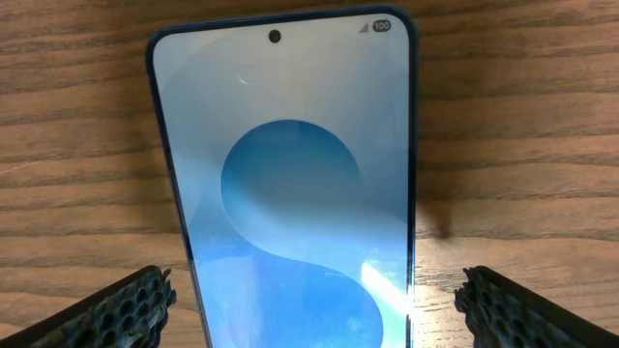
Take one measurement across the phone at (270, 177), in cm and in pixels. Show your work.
True span ≈ 7.3 cm
Endpoints: (171, 177), (414, 177)
Span in the image = 414 - 171 = 243 px
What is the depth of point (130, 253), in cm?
11.4
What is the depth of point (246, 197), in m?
0.096
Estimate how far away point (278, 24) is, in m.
0.082
